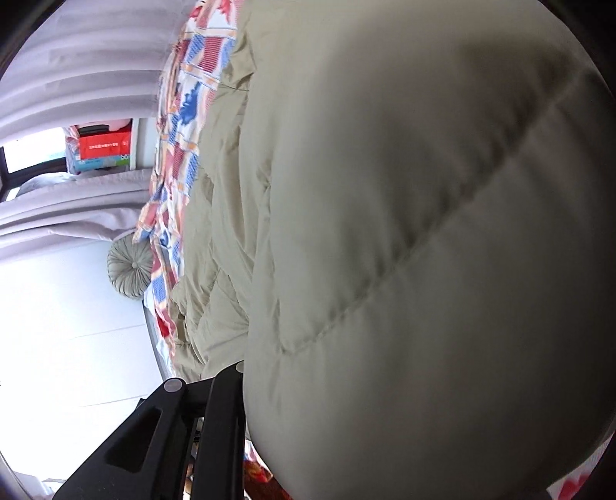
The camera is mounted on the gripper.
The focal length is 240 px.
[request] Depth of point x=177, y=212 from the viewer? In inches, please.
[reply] The camera is 23.6 in from point x=177, y=212.
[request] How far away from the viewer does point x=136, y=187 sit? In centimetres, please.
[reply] Roughly 100.3 cm from the viewpoint.
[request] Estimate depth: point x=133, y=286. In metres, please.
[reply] The depth is 0.999 m.
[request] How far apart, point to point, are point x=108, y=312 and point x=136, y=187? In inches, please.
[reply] 27.1 in
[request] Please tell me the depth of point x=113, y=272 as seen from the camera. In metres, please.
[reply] Around 0.957 m.
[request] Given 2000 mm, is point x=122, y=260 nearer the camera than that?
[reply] yes
